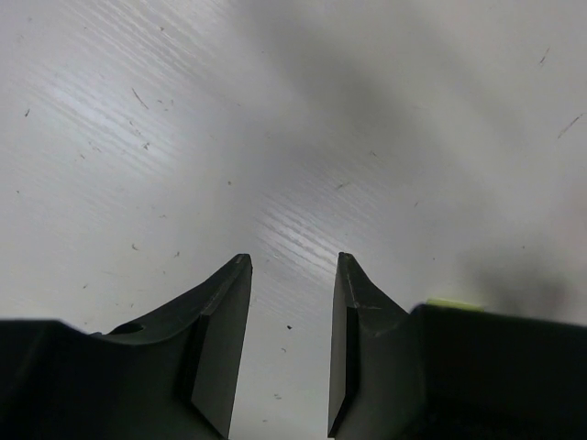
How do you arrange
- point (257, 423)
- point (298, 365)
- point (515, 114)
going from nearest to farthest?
1. point (515, 114)
2. point (298, 365)
3. point (257, 423)

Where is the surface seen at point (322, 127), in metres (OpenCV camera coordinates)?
(0.015, -0.051, 0.192)

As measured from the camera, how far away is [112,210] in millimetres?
208

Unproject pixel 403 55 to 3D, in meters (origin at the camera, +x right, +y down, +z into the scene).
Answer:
(0.054, -0.083, 0.176)

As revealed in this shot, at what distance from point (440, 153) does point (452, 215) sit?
4.6cm

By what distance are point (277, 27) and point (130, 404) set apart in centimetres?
16.5

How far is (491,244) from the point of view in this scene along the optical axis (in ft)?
0.801

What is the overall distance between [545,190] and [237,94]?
19.7cm

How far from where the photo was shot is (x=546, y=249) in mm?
251

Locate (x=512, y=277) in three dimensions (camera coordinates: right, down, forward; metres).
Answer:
(0.161, 0.040, 0.263)

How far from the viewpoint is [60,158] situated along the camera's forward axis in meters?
0.189

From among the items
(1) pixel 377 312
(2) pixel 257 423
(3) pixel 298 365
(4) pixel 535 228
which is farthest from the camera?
(2) pixel 257 423

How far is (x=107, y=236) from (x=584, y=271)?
1.098ft

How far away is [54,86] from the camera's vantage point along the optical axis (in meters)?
0.171

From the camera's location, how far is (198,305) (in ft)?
0.286

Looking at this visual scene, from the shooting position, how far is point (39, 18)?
6.14 inches

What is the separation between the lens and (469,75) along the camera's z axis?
183mm

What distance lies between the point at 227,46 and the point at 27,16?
3.40 inches

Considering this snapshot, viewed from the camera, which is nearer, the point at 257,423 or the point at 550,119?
the point at 550,119

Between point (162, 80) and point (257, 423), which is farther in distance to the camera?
point (257, 423)

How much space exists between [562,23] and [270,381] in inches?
12.11

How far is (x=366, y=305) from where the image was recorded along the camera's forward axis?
90 mm

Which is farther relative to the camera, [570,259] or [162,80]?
[570,259]
